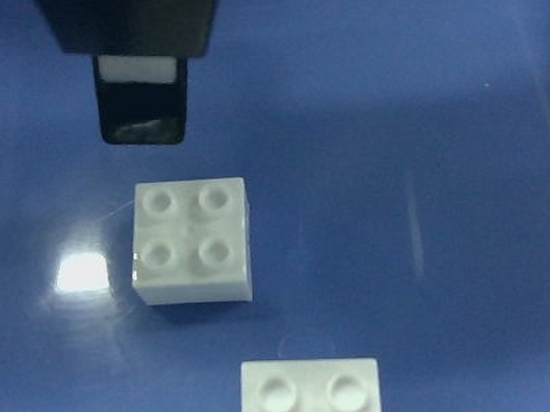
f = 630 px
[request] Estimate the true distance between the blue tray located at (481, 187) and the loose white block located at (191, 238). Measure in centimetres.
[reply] ~9.4 cm
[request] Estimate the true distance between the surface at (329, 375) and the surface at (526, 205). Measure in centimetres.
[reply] ~9.5 cm
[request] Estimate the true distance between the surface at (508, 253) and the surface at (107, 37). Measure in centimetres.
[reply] ~13.7 cm
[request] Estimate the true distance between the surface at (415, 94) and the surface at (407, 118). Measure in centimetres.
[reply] ~1.0 cm
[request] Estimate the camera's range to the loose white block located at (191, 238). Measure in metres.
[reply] ~0.175 m
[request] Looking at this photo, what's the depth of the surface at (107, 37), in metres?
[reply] ~0.108 m
